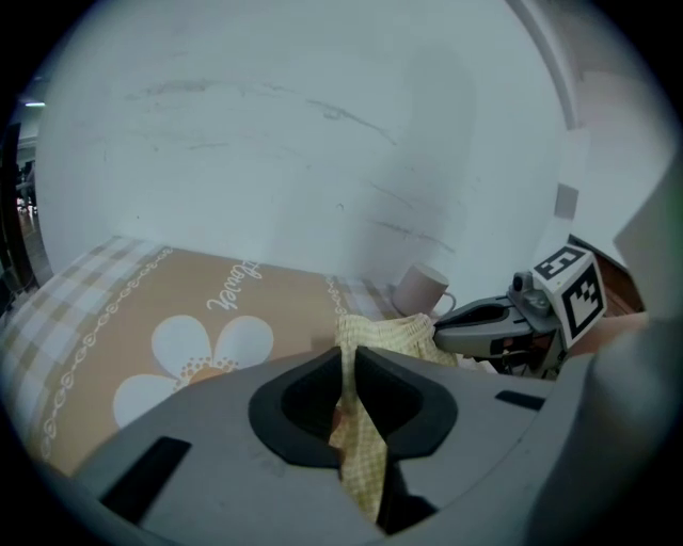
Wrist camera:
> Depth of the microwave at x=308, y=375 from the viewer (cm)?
I can't answer that: there isn't a microwave in the photo.
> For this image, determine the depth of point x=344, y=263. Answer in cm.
About 33.3 cm.
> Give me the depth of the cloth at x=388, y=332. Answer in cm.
About 14.7 cm.
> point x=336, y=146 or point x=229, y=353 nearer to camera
Point x=229, y=353.
